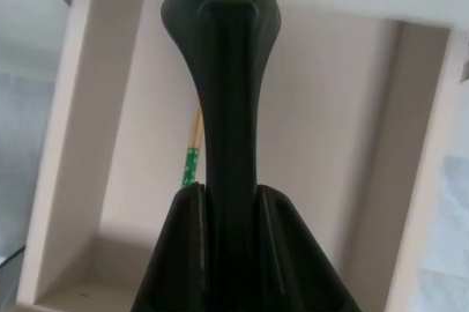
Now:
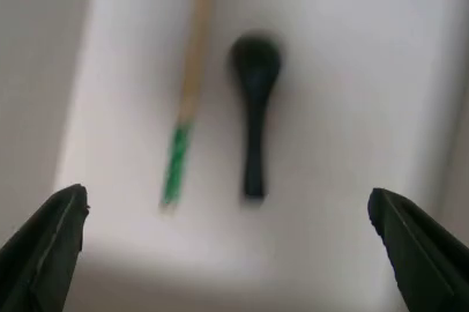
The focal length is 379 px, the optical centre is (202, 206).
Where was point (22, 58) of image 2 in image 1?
[92, 120]
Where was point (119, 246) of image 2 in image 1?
[149, 238]
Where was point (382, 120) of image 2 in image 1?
[325, 151]
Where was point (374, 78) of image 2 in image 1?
[319, 123]
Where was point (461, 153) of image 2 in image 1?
[372, 174]
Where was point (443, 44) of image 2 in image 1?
[363, 101]
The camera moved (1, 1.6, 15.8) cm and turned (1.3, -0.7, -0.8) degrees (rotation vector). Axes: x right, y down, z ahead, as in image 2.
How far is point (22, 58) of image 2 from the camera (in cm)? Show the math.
In image 1: (92, 120)
Lens distortion: small
Corrected for the turn = (92, 120) rotated by (-1.3, 0.7, 0.8) degrees = (99, 128)
Disparity in x = 99 - 22 = 77 px
Pixels from centre = 99 - 202 = -103 px
Depth = (focal length · move right - pixels from centre · move ahead) / disparity = (379 · 1 - (-103) · 15.8) / 77 = (379 - (-1627.4)) / 77 = 2006.4 / 77 = 26.1 cm
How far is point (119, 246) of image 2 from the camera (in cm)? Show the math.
In image 1: (149, 238)
Lens distortion: small
Corrected for the turn = (149, 238) rotated by (-1.3, 0.7, 0.8) degrees = (153, 246)
Disparity in x = 153 - 119 = 34 px
Pixels from centre = 153 - 202 = -49 px
Depth = (focal length · move right - pixels from centre · move ahead) / disparity = (379 · 1 - (-49) · 15.8) / 34 = (379 - (-774.2)) / 34 = 1153.2 / 34 = 33.9 cm
